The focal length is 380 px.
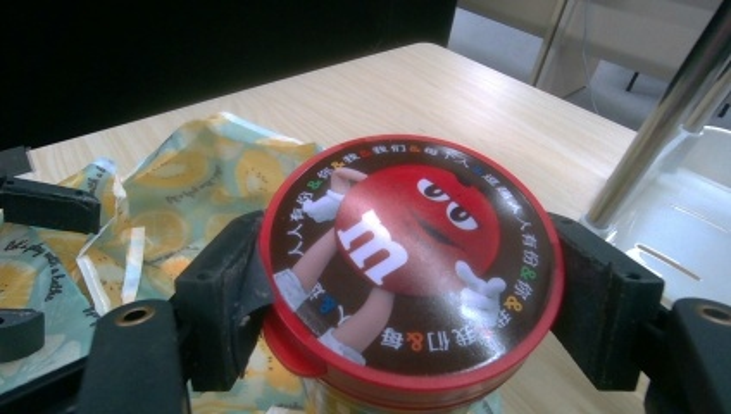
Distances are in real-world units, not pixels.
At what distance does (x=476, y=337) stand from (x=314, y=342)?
2.9 cm

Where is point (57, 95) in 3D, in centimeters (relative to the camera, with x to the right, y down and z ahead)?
(-56.8, -20.6, 68.8)

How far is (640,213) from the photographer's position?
0.275m

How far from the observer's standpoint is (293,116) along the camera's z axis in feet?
1.345

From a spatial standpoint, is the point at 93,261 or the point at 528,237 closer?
the point at 528,237

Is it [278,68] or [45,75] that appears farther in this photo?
[278,68]

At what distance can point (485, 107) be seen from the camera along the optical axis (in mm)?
451

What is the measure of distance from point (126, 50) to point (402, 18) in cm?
91.1

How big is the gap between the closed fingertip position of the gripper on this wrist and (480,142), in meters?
0.313

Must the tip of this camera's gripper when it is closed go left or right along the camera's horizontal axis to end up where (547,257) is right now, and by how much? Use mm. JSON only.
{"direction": "right", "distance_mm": 30}

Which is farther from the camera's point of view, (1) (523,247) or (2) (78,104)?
(2) (78,104)

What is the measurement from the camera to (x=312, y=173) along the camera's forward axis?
9.3 centimetres

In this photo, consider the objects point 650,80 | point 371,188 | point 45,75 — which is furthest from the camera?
point 650,80

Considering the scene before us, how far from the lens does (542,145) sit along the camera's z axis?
39.7 cm

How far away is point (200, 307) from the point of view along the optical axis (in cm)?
6.3

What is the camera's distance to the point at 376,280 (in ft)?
0.244

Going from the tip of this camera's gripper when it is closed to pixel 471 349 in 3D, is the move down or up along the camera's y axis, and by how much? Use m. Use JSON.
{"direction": "down", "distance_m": 0.019}

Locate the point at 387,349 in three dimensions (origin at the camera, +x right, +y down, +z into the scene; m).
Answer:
(0.004, 0.025, 0.066)

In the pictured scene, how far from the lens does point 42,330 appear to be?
143mm

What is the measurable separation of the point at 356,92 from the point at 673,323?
434 mm

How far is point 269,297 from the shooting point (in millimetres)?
71

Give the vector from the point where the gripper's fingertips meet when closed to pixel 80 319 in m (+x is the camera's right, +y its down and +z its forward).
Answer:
(-0.130, 0.041, 0.045)

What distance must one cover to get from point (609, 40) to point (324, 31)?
1.121 m

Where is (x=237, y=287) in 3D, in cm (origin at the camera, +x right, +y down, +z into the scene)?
(-2.4, 1.5, 7.0)

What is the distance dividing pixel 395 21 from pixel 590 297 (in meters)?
1.445

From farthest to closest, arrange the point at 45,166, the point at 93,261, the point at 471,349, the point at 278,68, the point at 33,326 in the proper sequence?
the point at 278,68 > the point at 45,166 > the point at 93,261 > the point at 33,326 > the point at 471,349

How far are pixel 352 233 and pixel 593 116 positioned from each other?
0.480 meters
